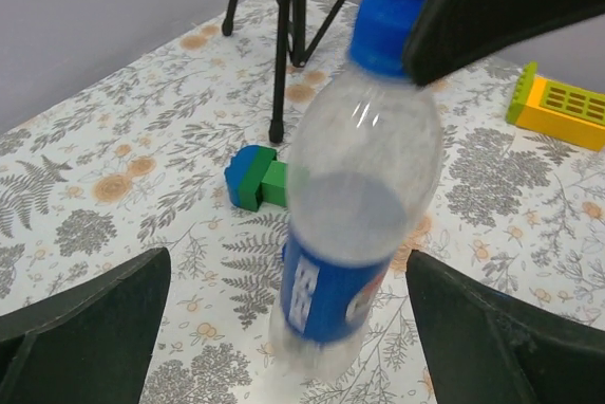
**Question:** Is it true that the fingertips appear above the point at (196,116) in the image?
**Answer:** No

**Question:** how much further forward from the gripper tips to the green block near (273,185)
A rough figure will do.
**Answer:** About 201mm

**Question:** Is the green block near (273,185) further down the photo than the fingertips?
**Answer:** No

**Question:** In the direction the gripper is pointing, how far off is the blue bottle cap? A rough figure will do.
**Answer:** About 45mm

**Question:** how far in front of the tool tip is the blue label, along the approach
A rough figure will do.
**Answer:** About 18mm

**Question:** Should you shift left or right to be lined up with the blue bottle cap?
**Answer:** Right

